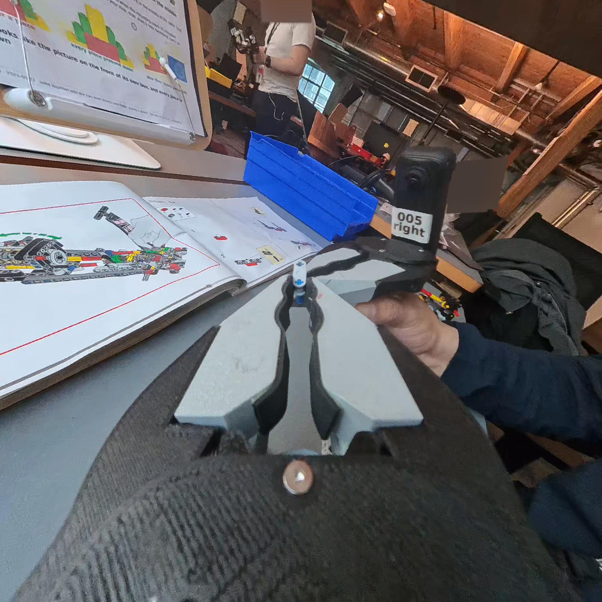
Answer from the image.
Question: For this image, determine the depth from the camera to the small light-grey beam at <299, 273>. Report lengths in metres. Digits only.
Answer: 0.139

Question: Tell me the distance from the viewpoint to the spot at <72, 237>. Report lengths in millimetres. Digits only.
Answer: 216

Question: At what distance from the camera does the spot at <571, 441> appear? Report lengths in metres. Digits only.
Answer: 0.295

